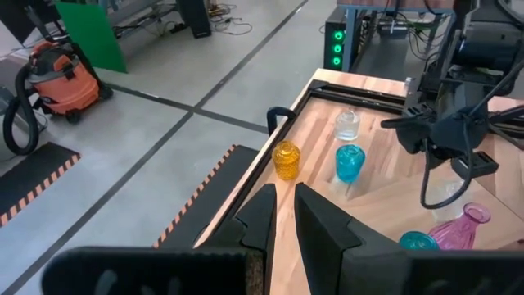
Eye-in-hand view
Q: Suppose the yellow vase and the orange shop vacuum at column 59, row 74 were aligned directly in front of the lens, one behind the other. Which would hide the other, the orange shop vacuum or the yellow vase?
(a) the yellow vase
(b) the orange shop vacuum
A: (a) the yellow vase
Q: If the yellow vase were spun around to face directly toward the orange shop vacuum, which side of the picture would it be facing, left or right?
(a) right
(b) left
A: (b) left
Q: If the orange shop vacuum drifted to the right in the image, would it gain clearance from the yellow vase?
(a) yes
(b) no
A: (b) no
